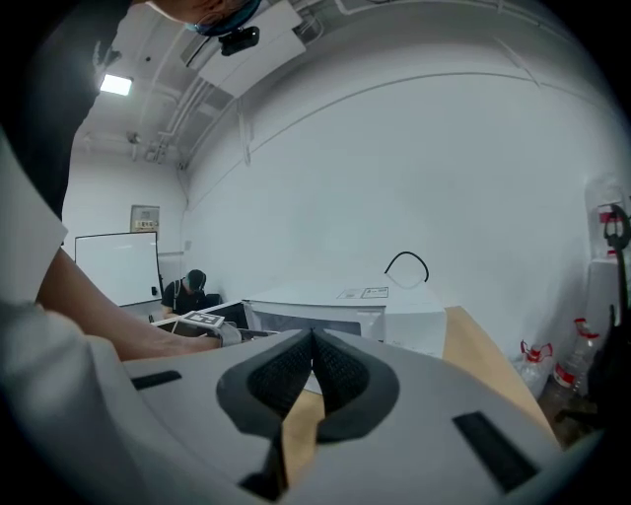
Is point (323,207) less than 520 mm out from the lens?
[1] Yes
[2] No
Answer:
[2] No
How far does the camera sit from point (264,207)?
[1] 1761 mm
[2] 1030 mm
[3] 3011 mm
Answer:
[2] 1030 mm
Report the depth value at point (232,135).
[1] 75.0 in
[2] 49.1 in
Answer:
[2] 49.1 in
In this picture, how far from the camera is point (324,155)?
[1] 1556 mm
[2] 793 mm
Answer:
[2] 793 mm
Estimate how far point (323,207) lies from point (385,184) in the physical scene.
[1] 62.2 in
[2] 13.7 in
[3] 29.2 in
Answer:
[2] 13.7 in
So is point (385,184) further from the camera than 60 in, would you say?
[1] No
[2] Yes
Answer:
[1] No
